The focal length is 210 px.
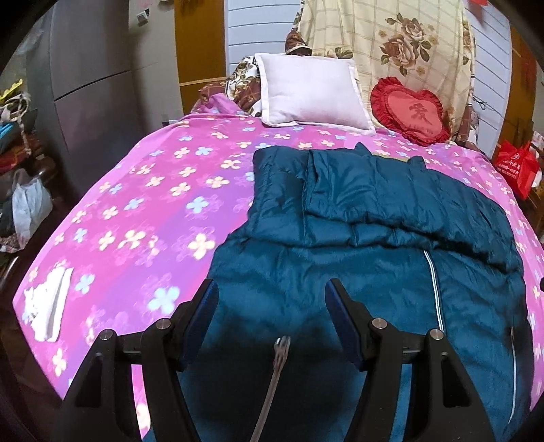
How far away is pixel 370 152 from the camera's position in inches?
15.91

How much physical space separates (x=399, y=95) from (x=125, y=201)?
1.105 meters

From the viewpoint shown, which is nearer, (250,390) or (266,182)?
(250,390)

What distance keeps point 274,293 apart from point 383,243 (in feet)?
0.481

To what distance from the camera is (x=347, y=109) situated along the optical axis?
0.614 metres

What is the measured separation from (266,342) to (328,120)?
0.682m

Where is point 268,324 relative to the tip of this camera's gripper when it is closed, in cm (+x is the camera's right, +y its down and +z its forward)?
(-0.3, 5.0, 4.2)

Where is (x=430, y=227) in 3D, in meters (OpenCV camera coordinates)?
(0.203, -0.001, 0.212)

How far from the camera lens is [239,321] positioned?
171 mm

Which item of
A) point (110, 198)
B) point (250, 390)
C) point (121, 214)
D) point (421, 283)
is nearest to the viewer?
point (250, 390)

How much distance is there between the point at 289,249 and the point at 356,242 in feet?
0.261

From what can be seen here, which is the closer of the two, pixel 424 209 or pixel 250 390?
pixel 250 390

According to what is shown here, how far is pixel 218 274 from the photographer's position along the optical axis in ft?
0.675

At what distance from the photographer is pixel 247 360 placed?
14.8 cm

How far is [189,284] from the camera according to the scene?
22.3 cm

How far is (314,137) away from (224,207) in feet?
1.191

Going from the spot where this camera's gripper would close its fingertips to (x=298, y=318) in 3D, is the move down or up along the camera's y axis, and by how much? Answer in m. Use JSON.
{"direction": "down", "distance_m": 0.047}

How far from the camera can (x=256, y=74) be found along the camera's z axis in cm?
70.3

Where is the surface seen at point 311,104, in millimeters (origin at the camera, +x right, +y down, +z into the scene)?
(131, -409, 596)

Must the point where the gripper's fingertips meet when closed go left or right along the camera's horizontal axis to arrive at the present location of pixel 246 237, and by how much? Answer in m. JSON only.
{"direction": "left", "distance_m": 0.030}

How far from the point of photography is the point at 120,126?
84.6 cm

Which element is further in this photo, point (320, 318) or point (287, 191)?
point (287, 191)

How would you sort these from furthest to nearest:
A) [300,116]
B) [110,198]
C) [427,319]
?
[300,116] → [110,198] → [427,319]

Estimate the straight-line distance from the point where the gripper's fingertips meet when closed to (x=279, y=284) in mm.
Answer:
71

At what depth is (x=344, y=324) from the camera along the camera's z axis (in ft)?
0.266

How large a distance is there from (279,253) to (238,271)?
4.9 centimetres

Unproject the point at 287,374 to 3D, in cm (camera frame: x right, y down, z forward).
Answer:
(1.2, 12.0, 14.1)
